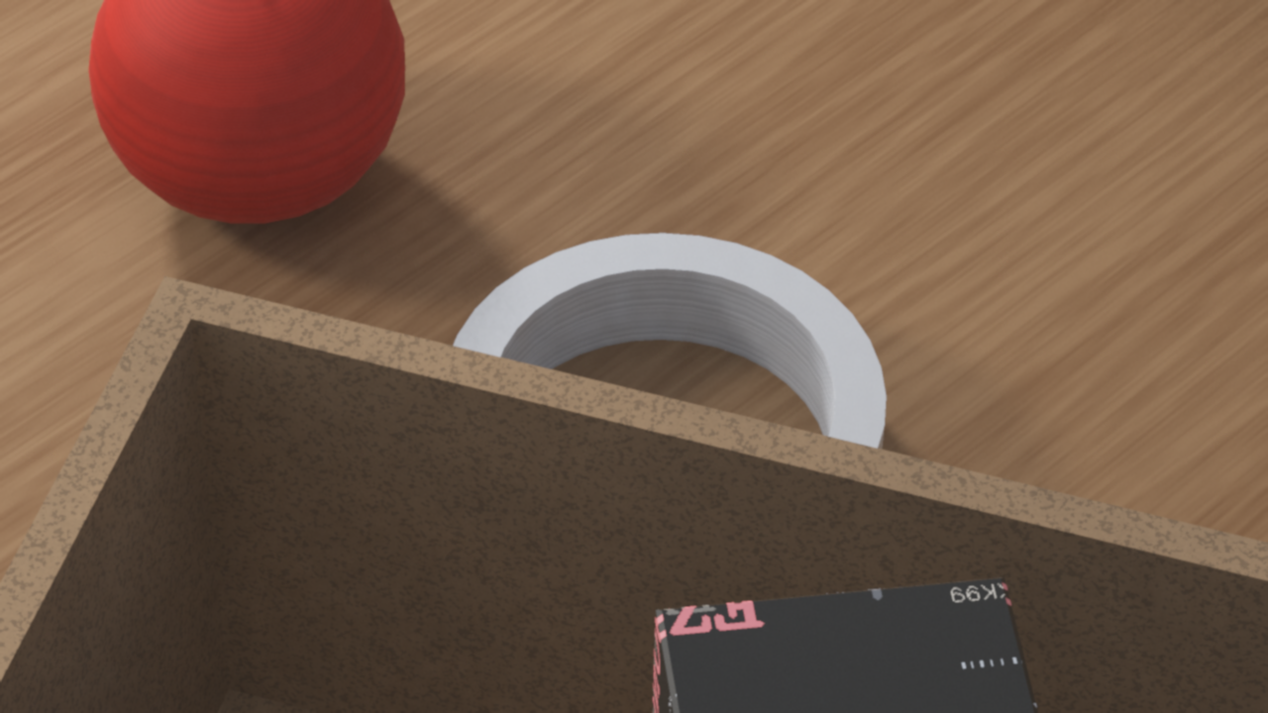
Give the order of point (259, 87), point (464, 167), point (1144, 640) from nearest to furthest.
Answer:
point (1144, 640) < point (259, 87) < point (464, 167)

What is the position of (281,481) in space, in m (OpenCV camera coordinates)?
(-0.070, 0.025, 0.775)

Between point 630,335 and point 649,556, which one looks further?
point 630,335

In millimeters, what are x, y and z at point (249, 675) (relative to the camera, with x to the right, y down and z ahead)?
(-82, 68, 828)

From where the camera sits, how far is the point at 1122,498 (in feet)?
2.88

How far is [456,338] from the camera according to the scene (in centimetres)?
87.4

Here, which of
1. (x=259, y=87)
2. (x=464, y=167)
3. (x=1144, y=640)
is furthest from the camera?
(x=464, y=167)

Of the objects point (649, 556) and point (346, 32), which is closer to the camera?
point (649, 556)

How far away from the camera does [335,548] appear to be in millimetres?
786

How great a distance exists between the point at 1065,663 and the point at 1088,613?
1.7cm

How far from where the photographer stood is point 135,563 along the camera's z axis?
749 millimetres

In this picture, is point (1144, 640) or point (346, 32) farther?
point (346, 32)

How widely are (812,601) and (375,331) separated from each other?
0.558ft

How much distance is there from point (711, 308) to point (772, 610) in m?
0.30

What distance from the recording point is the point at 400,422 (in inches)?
29.54

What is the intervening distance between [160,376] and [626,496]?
9.1cm

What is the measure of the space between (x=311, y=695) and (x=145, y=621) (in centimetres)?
7.1

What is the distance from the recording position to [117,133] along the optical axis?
89.9cm

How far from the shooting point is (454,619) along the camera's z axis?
0.79 meters

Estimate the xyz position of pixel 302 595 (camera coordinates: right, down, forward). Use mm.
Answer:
(-68, 49, 801)

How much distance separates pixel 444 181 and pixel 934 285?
12.1 centimetres

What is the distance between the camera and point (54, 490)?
718mm

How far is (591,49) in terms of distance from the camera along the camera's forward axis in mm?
972
